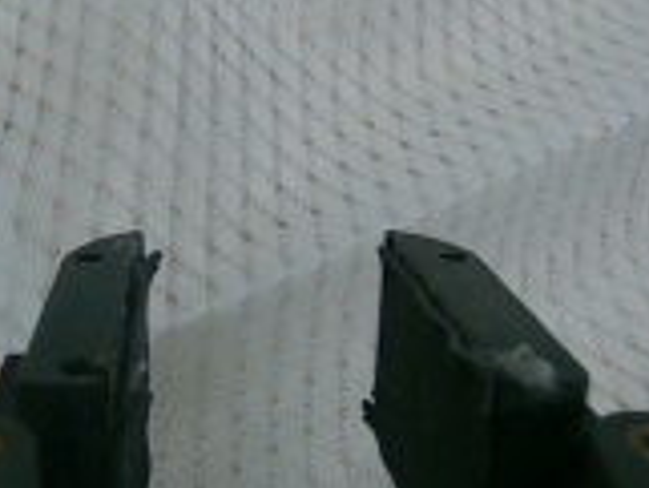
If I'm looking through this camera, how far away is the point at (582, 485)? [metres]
Approximately 0.070 metres.
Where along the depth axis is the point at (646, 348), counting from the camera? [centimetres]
16.9 centimetres.
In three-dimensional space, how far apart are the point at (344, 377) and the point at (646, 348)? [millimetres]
59 millimetres or so.
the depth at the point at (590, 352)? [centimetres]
16.6 centimetres from the camera.
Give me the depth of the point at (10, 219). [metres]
0.141 metres, roughly.
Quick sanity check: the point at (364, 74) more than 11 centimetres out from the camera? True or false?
true
